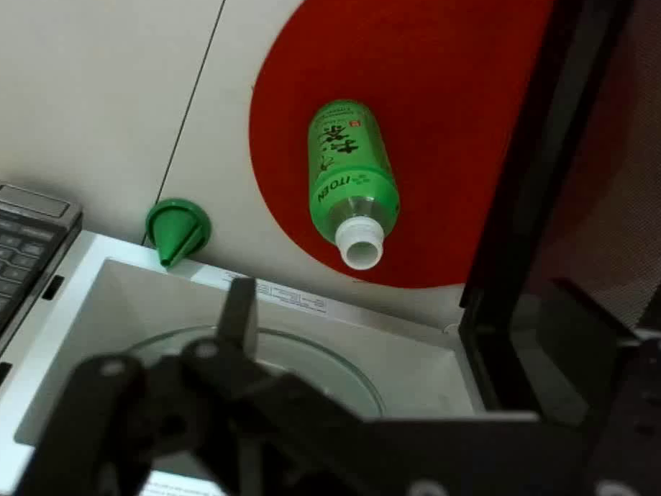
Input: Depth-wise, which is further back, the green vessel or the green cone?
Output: The green cone
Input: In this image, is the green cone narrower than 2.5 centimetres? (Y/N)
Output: N
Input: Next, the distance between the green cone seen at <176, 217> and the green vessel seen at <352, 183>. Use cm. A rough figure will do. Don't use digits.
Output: Twenty-four centimetres
